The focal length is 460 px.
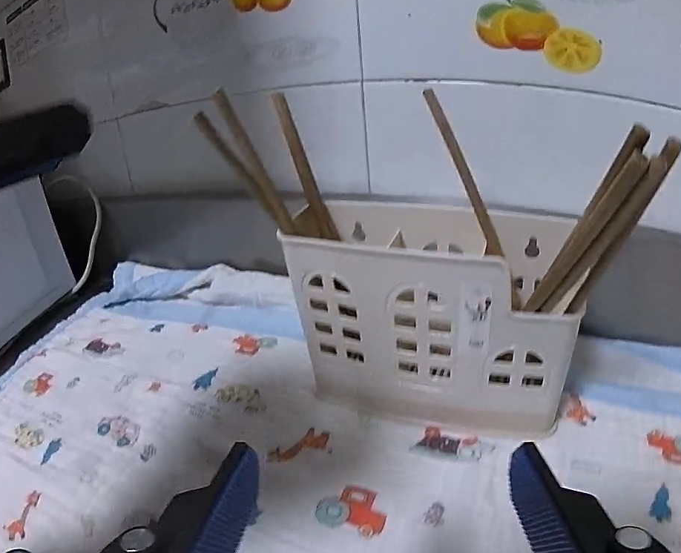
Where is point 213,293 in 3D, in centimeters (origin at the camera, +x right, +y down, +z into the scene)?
(-14.1, 1.7, 49.2)

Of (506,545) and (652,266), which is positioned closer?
(506,545)

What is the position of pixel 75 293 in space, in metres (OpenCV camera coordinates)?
(-0.386, 0.013, 0.583)

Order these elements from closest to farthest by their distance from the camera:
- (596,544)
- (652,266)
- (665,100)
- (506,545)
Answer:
1. (596,544)
2. (506,545)
3. (665,100)
4. (652,266)

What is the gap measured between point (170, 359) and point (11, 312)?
279mm

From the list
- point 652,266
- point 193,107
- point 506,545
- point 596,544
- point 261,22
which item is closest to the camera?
point 596,544

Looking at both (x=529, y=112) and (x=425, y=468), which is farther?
(x=529, y=112)

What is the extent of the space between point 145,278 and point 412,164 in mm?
340

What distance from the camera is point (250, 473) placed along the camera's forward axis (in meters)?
0.111

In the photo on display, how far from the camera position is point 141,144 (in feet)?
1.681

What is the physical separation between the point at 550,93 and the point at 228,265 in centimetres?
37.1

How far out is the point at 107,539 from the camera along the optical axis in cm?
25.1

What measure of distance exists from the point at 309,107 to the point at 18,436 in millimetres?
422

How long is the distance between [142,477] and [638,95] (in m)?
0.484

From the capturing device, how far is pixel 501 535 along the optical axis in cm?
22.8

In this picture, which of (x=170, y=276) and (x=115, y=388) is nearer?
(x=115, y=388)

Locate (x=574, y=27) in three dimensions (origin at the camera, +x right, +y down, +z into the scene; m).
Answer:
(0.172, -0.200, 0.281)

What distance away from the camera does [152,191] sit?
1.779ft

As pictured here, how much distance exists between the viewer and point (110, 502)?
10.94 inches

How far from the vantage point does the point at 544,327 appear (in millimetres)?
247

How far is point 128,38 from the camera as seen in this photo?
0.441 meters

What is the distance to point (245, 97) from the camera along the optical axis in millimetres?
428

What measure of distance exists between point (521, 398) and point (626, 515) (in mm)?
110
